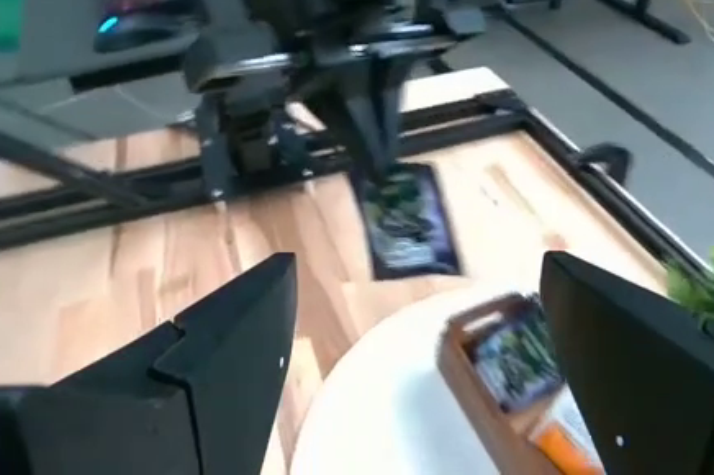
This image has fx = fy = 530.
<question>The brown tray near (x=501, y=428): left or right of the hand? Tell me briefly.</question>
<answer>That's right.</answer>
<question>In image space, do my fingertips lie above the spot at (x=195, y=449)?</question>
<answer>Yes.</answer>
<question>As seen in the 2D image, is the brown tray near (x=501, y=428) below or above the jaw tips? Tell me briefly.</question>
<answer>In the 2D image, the brown tray near (x=501, y=428) is below the jaw tips.</answer>
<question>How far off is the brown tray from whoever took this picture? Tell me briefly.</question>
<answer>It's roughly 0.37 metres from the lens.</answer>
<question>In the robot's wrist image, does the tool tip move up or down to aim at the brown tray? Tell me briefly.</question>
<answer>That's a move down.</answer>
